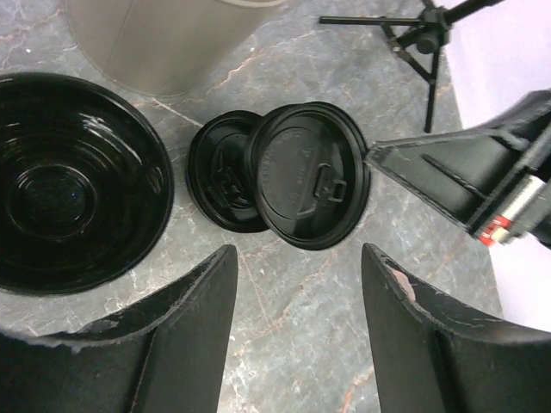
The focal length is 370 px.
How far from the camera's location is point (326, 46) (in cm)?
37.1

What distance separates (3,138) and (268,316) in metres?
0.220

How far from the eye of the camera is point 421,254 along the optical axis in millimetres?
426

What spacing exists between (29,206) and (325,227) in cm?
17.4

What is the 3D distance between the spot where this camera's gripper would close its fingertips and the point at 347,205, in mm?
99

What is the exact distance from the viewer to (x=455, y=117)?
485 millimetres

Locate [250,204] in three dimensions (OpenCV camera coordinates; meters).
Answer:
(-0.019, -0.002, 0.287)

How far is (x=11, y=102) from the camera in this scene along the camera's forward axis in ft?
0.518

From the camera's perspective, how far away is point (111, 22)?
206mm

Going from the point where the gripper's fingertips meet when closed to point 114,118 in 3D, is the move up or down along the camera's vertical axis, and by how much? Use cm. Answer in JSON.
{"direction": "up", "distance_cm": 5.9}

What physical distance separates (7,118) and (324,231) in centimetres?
16.8

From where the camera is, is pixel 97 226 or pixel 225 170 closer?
pixel 97 226

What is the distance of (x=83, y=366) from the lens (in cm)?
4.7

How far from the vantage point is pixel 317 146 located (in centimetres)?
23.6

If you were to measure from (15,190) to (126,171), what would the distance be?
0.223 ft

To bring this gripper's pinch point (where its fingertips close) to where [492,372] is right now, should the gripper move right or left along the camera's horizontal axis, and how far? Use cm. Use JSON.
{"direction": "right", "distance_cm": 1.9}

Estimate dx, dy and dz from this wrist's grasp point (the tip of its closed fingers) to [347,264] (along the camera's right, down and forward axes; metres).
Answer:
(0.063, 0.039, 0.217)

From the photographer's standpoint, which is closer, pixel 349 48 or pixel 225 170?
pixel 225 170

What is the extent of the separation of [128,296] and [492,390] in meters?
0.252

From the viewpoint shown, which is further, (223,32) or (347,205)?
(347,205)

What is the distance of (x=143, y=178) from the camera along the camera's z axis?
194 millimetres

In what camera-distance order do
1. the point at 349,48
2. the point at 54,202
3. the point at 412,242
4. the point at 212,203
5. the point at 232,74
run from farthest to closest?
the point at 412,242, the point at 349,48, the point at 232,74, the point at 212,203, the point at 54,202

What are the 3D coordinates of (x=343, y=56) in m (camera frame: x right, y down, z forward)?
(0.071, -0.157, 0.383)

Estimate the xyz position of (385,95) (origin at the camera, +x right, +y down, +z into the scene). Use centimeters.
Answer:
(12.4, -12.5, 41.2)

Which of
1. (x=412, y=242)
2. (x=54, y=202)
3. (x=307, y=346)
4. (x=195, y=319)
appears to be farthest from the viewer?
(x=412, y=242)

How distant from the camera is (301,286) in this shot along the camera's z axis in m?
0.336

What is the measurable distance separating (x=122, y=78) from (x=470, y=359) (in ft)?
0.877
